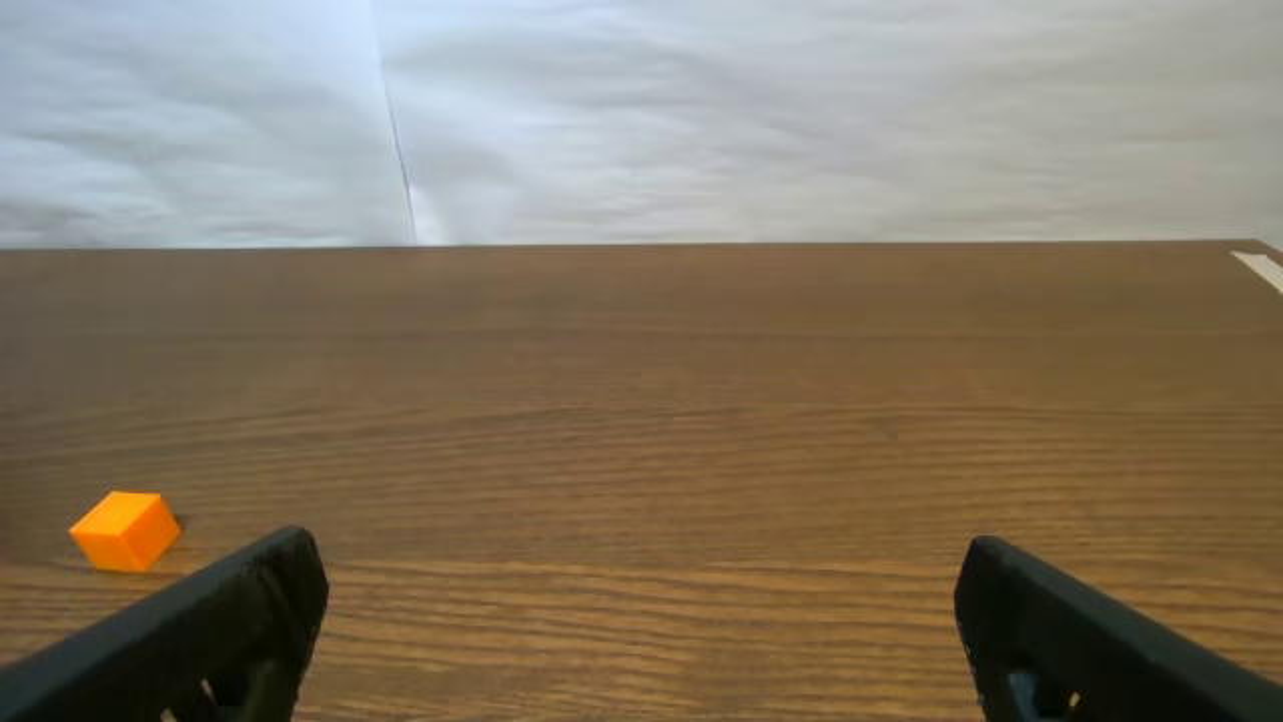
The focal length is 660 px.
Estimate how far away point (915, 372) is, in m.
0.449
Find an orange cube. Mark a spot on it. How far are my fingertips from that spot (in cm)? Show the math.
Where the fingertips would meet: at (640, 570), depth ≈ 9.9 cm
Orange cube: at (123, 530), depth ≈ 30.5 cm
Forward = object depth - fingertip depth = 30.5 - 9.9 = 20.6 cm
Right of the fingertips ≈ -24.2 cm
Down from the fingertips ≈ 4.5 cm
Straight-line distance = √(forward² + right² + down²) = √(20.6² + (-24.2)² + 4.5²) = 32.1 cm
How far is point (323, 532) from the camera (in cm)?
33.6
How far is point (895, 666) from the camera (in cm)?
26.7
